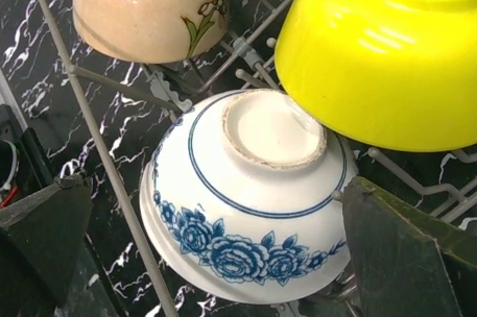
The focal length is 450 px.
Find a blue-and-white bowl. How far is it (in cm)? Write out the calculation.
Pixel: (246, 170)
Edge pixels: (238, 302), (256, 90)
Span in pixels = sqrt((256 - 238)^2 + (302 - 90)^2) = 213 px
Physical span ≈ 9.7 cm
Depth = focal length * physical span / span in pixels = 450 * 9.7 / 213 = 20.5 cm
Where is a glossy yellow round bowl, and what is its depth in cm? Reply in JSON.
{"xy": [403, 44], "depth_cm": 16.5}
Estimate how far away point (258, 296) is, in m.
0.202
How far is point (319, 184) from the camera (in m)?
0.198
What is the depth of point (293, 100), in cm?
19.8
